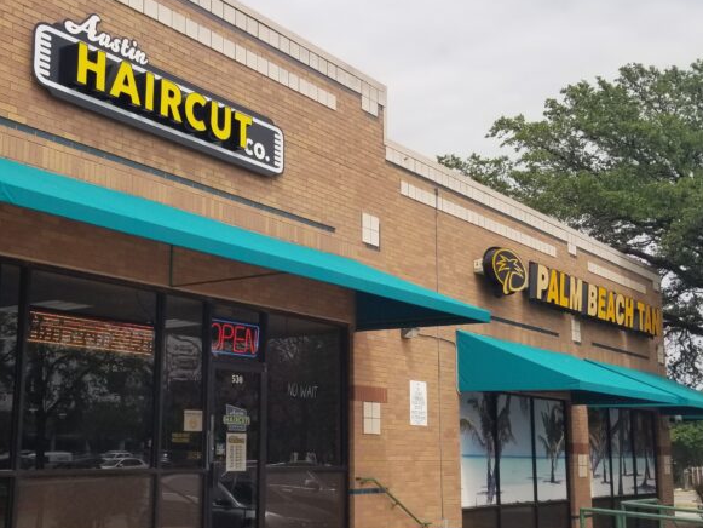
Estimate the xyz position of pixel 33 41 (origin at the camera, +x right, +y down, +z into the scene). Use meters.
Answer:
(-2.91, -2.04, 8.95)

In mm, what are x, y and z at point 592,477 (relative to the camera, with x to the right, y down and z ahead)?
(4693, 4193, 20122)

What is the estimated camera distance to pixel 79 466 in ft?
29.7

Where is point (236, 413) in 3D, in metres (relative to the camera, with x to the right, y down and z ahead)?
(-1.29, 1.68, 11.16)

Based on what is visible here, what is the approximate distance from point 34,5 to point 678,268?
22079mm

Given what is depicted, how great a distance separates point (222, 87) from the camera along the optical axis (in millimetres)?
11161

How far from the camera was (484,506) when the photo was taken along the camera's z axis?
1624 cm

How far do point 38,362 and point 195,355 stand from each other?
2.20 metres

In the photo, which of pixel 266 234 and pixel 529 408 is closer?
pixel 266 234

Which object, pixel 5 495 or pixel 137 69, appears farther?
pixel 137 69

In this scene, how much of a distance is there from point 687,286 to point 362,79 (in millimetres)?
17836

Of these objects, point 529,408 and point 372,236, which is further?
point 529,408

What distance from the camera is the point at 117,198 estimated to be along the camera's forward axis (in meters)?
8.86

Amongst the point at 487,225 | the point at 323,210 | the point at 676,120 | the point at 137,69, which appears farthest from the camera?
the point at 676,120

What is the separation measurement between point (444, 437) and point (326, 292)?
3.60m

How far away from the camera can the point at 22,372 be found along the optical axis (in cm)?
858

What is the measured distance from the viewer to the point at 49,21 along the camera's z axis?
9.14 m

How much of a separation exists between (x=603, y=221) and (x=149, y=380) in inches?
829

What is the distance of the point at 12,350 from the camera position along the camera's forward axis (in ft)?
28.1

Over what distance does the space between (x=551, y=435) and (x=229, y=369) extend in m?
9.13

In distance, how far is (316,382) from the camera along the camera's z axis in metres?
12.5

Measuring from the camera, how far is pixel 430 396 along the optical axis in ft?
48.0

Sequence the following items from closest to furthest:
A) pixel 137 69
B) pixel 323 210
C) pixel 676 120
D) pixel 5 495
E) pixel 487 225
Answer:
pixel 5 495, pixel 137 69, pixel 323 210, pixel 487 225, pixel 676 120
